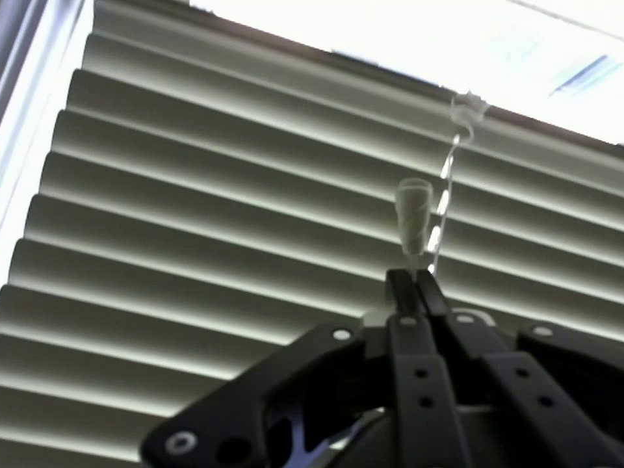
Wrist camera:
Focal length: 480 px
Compute the depth of pixel (428, 305) in camera coordinates. Give it in cm. ~14 centimetres.
Looking at this photo, what's the depth of pixel (240, 418)? Give it in cm. ~9 centimetres.
Work out how far pixel (260, 389) is from the camera's viewpoint. Give it in cm. ~10 centimetres.
How much is the distance from pixel (428, 305) to pixel (602, 347)? Give it in cm. ~4 centimetres.
